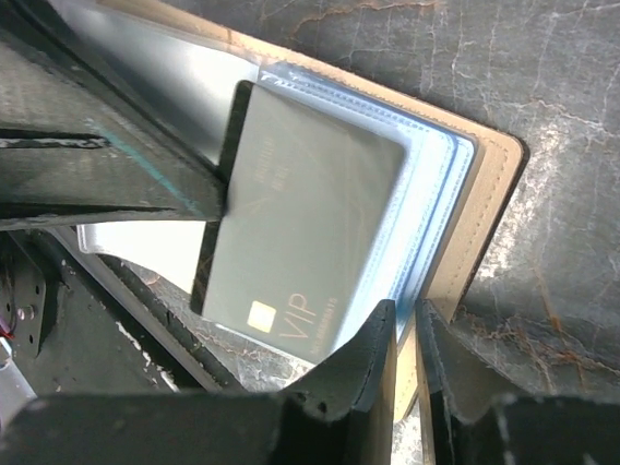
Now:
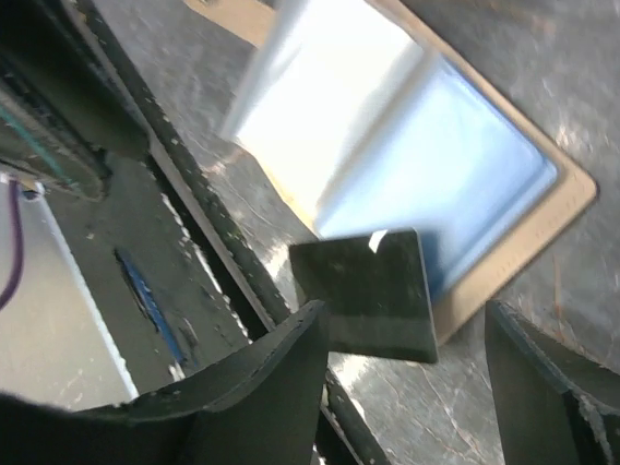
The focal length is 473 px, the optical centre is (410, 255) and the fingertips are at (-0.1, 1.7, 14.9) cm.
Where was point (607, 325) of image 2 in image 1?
out of view
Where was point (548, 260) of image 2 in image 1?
[522, 264]
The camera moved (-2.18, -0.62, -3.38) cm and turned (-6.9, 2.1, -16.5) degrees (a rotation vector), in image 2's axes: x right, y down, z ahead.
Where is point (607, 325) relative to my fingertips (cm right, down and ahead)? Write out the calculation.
In image 1: out of view, so can't triangulate
Depth: about 16.2 cm
Right of the camera = (x - centre x) * depth / focal length = (607 - 410) * 16.2 / 473 = 6.7 cm
Down from the camera = (y - centre y) * depth / focal length = (325 - 255) * 16.2 / 473 = 2.4 cm
From the fingertips = (right, down, depth) - fingertips = (6.7, 2.4, 16.2) - (-0.1, 1.7, 14.9) = (6.8, 0.7, 1.3) cm
Between the fingers? no
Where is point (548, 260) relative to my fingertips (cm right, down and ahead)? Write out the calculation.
In image 1: (522, 264)
Lens distortion: small
Corrected for the turn = (522, 264) rotated by (6.9, -2.1, 16.5) degrees = (505, 237)
Parallax in x = 505 - 548 = -43 px
Pixels from centre = 505 - 410 = 95 px
Depth = (focal length * move right - pixels from centre * move ahead) / parallax = (473 * (-2.18) - 95 * (-3.38)) / (-43) = (-1031.14 - (-321.1)) / (-43) = -710.04 / (-43) = 16.5 cm
Right of the camera = (x - centre x) * depth / focal length = (548 - 410) * 16.5 / 473 = 4.8 cm
Down from the camera = (y - centre y) * depth / focal length = (260 - 255) * 16.5 / 473 = 0.2 cm
From the fingertips = (right, down, depth) - fingertips = (4.8, 0.2, 16.5) - (-0.1, 1.7, 14.9) = (4.9, -1.5, 1.6) cm
Between the fingers? no
